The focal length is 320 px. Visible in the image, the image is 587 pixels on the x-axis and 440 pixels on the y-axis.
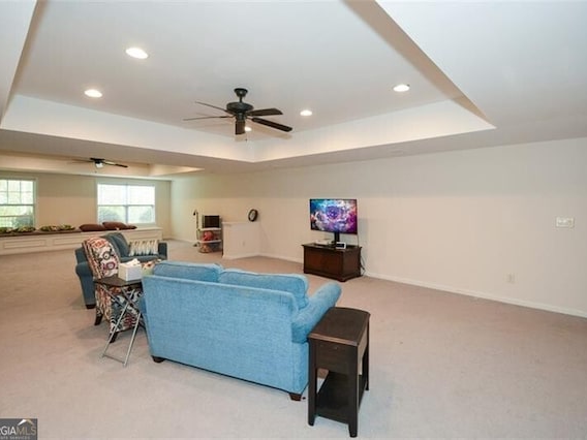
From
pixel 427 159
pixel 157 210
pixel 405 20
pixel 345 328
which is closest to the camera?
pixel 405 20

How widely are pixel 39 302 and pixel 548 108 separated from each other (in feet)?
20.9

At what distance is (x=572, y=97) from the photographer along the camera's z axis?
7.99 ft

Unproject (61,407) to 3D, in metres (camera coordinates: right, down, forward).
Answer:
(-1.56, 1.26, 2.18)

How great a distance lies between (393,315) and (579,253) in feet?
8.02

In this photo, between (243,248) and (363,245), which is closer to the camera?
(363,245)

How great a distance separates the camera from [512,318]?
12.1ft

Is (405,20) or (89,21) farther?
(89,21)

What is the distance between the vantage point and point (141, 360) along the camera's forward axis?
2796 mm

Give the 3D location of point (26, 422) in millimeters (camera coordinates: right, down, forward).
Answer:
(-1688, 1286, 2053)

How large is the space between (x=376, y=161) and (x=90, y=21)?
4539 millimetres

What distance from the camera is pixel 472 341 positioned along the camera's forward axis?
10.2 ft

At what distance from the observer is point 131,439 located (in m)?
1.89

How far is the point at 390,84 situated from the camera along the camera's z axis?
323cm

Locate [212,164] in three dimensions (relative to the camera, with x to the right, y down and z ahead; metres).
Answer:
(-1.67, -1.15, 6.59)

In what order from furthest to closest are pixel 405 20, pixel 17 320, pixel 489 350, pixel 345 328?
pixel 17 320, pixel 489 350, pixel 345 328, pixel 405 20

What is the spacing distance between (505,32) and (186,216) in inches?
419

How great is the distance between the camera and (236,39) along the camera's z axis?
93.7 inches

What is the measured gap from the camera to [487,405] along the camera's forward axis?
2132 mm

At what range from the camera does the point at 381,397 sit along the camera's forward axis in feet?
7.42

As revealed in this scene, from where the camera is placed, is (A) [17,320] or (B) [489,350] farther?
(A) [17,320]

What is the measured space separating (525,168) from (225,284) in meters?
4.16

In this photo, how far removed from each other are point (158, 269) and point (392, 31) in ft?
8.64
